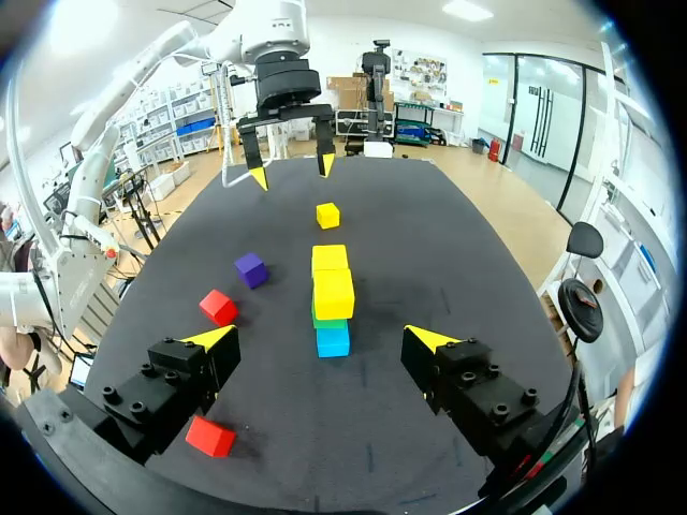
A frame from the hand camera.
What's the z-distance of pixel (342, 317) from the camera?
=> Around 6.9 inches
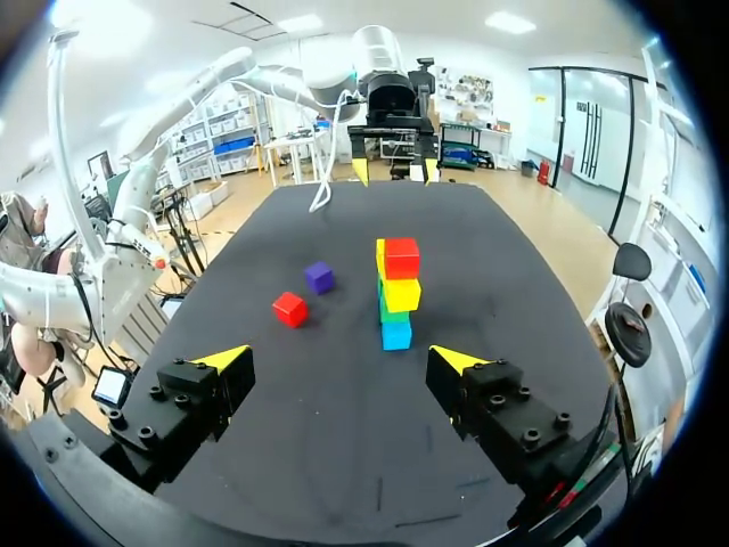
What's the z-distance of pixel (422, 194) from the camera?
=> Around 24.7 inches
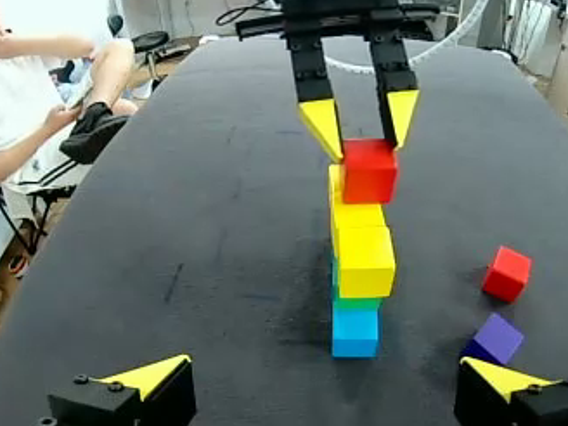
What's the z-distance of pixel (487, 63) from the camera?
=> Around 24.2 inches
